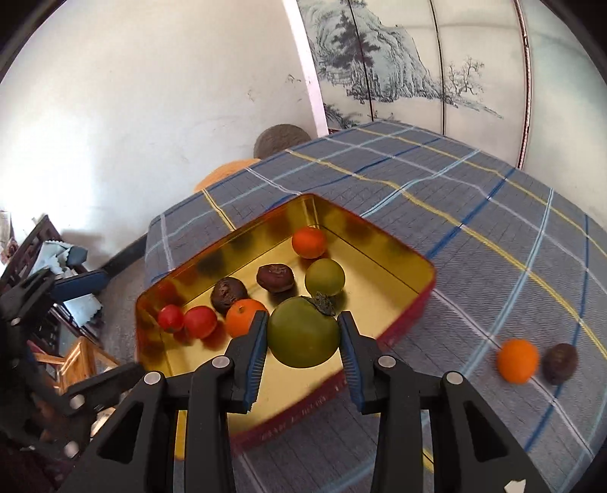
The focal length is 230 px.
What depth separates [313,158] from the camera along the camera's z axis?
18.04 inches

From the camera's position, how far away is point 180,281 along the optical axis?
0.226 metres

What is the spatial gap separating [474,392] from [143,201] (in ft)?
5.950

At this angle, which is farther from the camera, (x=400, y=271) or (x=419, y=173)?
(x=419, y=173)

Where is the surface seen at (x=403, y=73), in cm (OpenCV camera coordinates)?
(51.0, -93.5, 82.3)

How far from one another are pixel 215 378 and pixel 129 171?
1.707 m

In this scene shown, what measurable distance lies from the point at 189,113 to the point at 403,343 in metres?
1.654

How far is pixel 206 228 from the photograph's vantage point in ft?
1.139

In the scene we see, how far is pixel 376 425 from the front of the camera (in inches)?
5.06

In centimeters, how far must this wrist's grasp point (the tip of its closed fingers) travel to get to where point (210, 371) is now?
6.9

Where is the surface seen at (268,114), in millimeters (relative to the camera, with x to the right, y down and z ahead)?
(-245, -1040, 1457)

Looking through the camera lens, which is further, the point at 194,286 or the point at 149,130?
the point at 149,130

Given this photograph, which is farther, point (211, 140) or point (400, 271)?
point (211, 140)

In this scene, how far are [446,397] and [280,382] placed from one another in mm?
141

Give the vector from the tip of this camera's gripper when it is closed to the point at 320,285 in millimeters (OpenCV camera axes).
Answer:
(14, -13, 66)

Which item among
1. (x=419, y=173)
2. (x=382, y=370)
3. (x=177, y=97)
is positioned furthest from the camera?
(x=177, y=97)

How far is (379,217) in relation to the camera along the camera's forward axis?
28.3 centimetres

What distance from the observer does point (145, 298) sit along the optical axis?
0.676ft

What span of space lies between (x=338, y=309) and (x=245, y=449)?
146 mm

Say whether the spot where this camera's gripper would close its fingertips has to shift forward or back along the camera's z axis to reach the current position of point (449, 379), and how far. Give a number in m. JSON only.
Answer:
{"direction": "back", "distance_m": 0.069}

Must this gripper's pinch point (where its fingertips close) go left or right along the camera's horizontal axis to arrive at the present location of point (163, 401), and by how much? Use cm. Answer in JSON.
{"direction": "left", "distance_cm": 4.6}

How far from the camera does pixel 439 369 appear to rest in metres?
0.144

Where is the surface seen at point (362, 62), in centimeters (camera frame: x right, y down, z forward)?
(34.7, -112.0, 95.7)

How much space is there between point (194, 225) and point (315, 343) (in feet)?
1.109

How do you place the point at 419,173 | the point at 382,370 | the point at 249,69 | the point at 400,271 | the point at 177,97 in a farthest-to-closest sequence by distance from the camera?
the point at 249,69 → the point at 177,97 → the point at 419,173 → the point at 400,271 → the point at 382,370

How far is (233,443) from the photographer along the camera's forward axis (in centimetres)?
10.2

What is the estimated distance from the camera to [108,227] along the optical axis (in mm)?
1277
